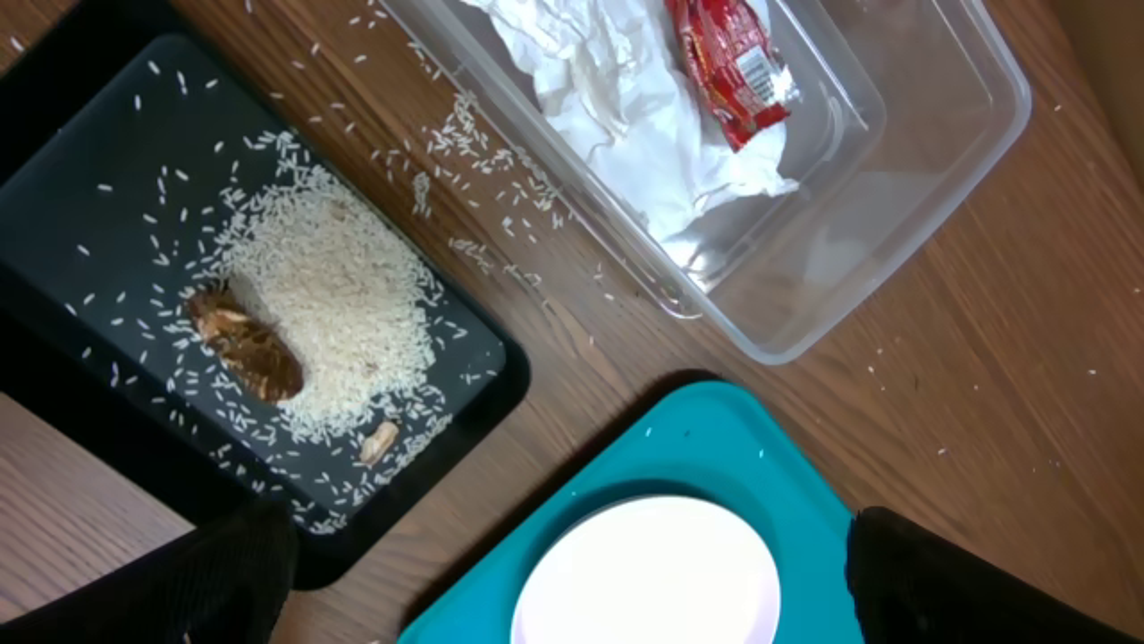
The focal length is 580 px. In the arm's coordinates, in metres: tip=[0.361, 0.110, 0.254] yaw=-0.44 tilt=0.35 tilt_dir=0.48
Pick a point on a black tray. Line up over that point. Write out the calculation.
Black tray: pixel (90, 142)
Going straight down, the gripper lands at: (481, 307)
Gap right in the picture ≈ -0.188 m
Gap up in the picture ≈ 0.087 m
Picture right, in the arm's axes = (cos(yaw), sin(yaw)) = (cos(-0.44), sin(-0.44)) = (0.905, -0.426)
Picture up, in the arm's axes = (-sin(yaw), cos(yaw)) = (0.426, 0.905)
Move = gap right × picture right + gap up × picture up = -0.188 × (0.905, -0.426) + 0.087 × (0.426, 0.905) = (-0.133, 0.159) m
Target = tip + move = (0.361, 0.110) + (-0.133, 0.159) = (0.228, 0.269) m
Distance to move = √((-0.133)² + 0.159²) = 0.207 m
Lined up before moving (within 0.02 m)? 0.207 ≥ 0.02, so no
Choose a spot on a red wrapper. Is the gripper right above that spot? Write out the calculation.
Red wrapper: pixel (737, 68)
Going straight down, the gripper lands at: (481, 307)
Gap right in the picture ≈ 0.139 m
Gap up in the picture ≈ 0.133 m
Picture right, in the arm's axes = (cos(yaw), sin(yaw)) = (cos(-0.44), sin(-0.44)) = (0.905, -0.426)
Picture up, in the arm's axes = (-sin(yaw), cos(yaw)) = (0.426, 0.905)
Move = gap right × picture right + gap up × picture up = 0.139 × (0.905, -0.426) + 0.133 × (0.426, 0.905) = (0.182, 0.061) m
Target = tip + move = (0.361, 0.110) + (0.182, 0.061) = (0.543, 0.171) m
Distance to move = √(0.182² + 0.061²) = 0.192 m
Lined up (within 0.02 m)? 0.192 ≥ 0.02, so no
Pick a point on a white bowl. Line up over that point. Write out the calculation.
White bowl: pixel (656, 575)
Going straight down, the gripper lands at: (481, 307)
Gap right in the picture ≈ 0.114 m
Gap up in the picture ≈ -0.185 m
Picture right, in the arm's axes = (cos(yaw), sin(yaw)) = (cos(-0.44), sin(-0.44)) = (0.905, -0.426)
Picture up, in the arm's axes = (-sin(yaw), cos(yaw)) = (0.426, 0.905)
Move = gap right × picture right + gap up × picture up = 0.114 × (0.905, -0.426) + (-0.185) × (0.426, 0.905) = (0.024, -0.216) m
Target = tip + move = (0.361, 0.110) + (0.024, -0.216) = (0.385, -0.106) m
Distance to move = √(0.024² + (-0.216)²) = 0.217 m
Lined up before moving (within 0.02 m)? 0.217 ≥ 0.02, so no
